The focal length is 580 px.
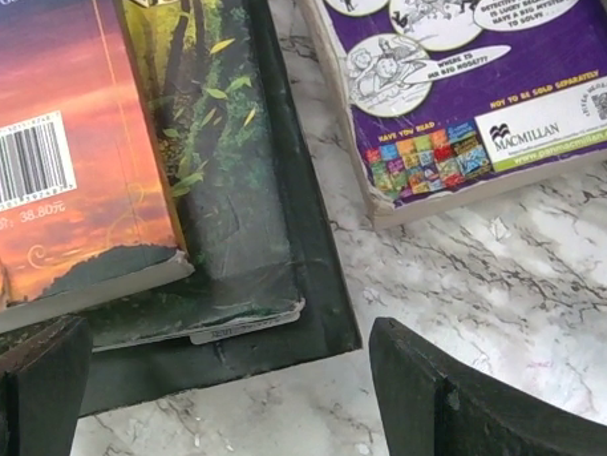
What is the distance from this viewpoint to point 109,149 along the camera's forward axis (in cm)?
14.7

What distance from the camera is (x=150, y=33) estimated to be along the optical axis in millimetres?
185

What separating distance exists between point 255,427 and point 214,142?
0.163 m

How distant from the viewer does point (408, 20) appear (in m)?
0.288

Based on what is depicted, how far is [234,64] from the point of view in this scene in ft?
0.596

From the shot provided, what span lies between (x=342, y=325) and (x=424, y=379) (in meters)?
0.076

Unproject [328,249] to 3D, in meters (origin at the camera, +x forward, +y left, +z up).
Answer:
(0.182, -0.007, -0.007)

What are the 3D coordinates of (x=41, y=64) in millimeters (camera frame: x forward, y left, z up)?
(153, 71, 45)

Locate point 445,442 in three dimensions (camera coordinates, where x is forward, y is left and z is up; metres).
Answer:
(0.094, -0.023, -0.035)

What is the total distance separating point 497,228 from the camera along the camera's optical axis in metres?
0.287

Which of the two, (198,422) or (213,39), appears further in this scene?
(198,422)

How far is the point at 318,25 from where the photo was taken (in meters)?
0.289

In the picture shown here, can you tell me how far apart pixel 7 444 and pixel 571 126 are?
25.8cm

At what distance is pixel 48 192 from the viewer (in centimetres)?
14.4

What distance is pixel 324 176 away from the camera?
30.3 cm

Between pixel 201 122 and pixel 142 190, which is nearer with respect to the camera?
pixel 142 190

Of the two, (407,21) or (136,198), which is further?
(407,21)

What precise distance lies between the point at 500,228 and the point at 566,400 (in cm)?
8.4

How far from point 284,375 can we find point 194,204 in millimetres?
141

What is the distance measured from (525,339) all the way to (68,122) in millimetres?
222

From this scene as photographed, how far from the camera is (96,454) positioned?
287mm

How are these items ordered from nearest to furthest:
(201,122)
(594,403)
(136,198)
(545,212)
(136,198)
(201,122)
(594,403)
(545,212)

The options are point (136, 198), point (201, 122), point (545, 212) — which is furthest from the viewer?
point (545, 212)
